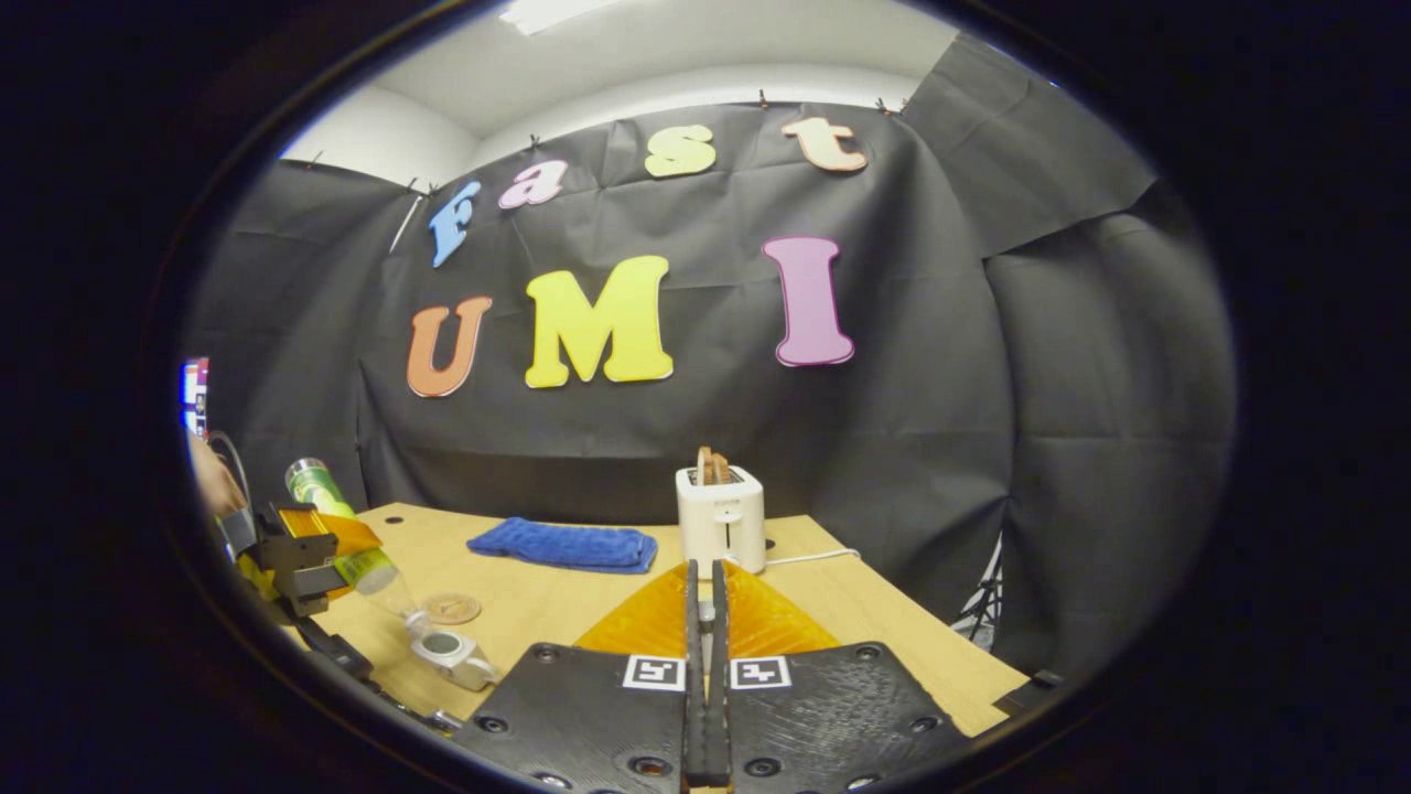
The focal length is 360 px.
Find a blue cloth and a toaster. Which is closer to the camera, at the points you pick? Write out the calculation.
Blue cloth: pixel (566, 547), depth ≈ 54.3 cm
Toaster: pixel (718, 508), depth ≈ 45.3 cm
Depths: 45.3 < 54.3
Closer to the camera: toaster
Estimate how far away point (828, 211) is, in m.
0.630
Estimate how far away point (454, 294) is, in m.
0.762
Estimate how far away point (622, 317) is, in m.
0.705
